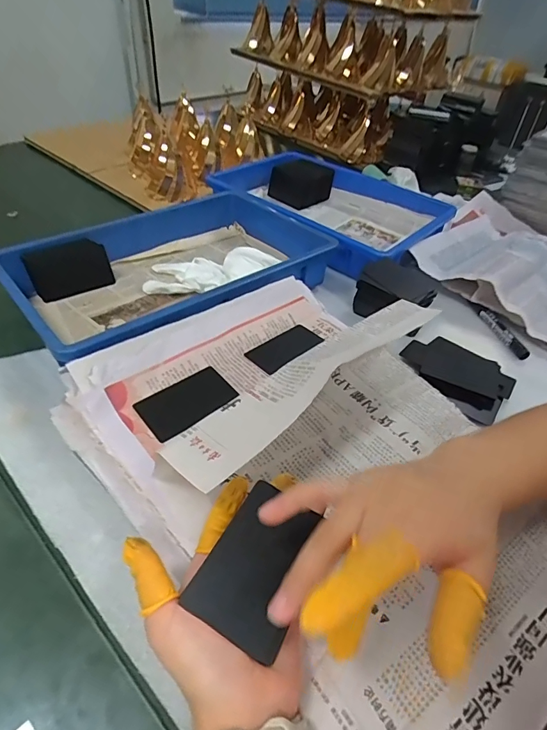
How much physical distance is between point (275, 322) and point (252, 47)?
103.3 cm

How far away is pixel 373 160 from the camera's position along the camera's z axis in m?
1.029

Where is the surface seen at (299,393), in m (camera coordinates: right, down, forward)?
(0.019, 0.021, 0.305)

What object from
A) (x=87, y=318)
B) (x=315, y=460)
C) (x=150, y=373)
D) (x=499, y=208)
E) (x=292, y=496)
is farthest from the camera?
(x=499, y=208)

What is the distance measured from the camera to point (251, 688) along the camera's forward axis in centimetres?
20.2

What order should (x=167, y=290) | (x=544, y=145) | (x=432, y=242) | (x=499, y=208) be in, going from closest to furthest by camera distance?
(x=167, y=290), (x=432, y=242), (x=544, y=145), (x=499, y=208)

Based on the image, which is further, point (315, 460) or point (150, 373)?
point (150, 373)

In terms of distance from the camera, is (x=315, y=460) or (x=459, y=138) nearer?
(x=315, y=460)

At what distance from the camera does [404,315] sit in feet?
1.254

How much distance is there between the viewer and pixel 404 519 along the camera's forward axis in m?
0.185

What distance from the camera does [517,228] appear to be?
740 millimetres

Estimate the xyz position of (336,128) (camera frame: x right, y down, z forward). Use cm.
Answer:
(16.2, -60.1, 109.0)

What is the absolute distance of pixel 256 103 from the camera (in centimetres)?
120.9

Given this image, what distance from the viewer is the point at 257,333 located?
0.454m

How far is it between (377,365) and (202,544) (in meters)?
0.250

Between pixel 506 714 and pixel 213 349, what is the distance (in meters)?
0.356

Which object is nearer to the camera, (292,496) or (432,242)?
(292,496)

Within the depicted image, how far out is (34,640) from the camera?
0.909 ft

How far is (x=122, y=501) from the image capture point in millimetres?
332

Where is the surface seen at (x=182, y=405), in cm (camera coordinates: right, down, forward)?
(-8.3, 3.7, 38.4)

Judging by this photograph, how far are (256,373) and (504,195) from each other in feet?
2.157

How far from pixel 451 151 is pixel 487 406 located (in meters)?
0.757

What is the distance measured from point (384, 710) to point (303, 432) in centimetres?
19.7
